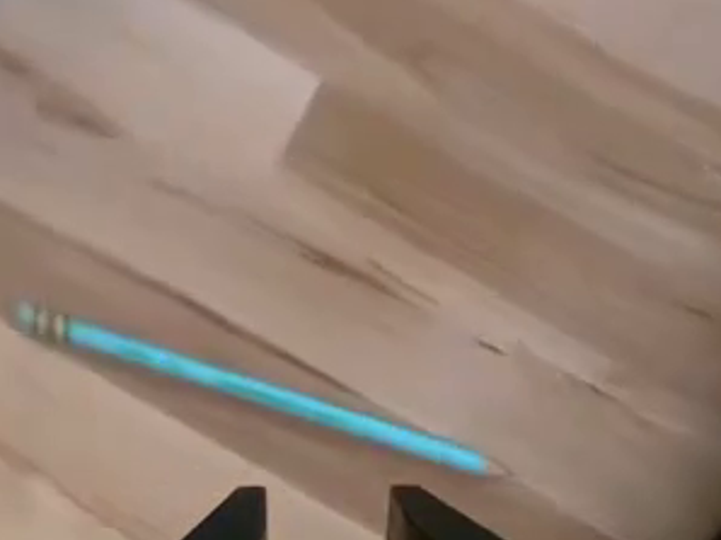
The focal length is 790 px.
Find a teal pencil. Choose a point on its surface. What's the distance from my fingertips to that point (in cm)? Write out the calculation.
Where the fingertips would meet: at (338, 519), depth ≈ 10.9 cm
Teal pencil: at (247, 386), depth ≈ 29.5 cm
Ahead = object depth − fingertip depth = 29.5 − 10.9 = 18.6 cm
Right of the fingertips ≈ -1.6 cm
Down from the fingertips ≈ -1.8 cm
Distance = √(ahead² + right² + down²) = √(18.6² + (-1.6)² + (-1.8)²) = 18.8 cm
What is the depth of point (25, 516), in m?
0.324
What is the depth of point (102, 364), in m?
0.303
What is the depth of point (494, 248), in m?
0.273
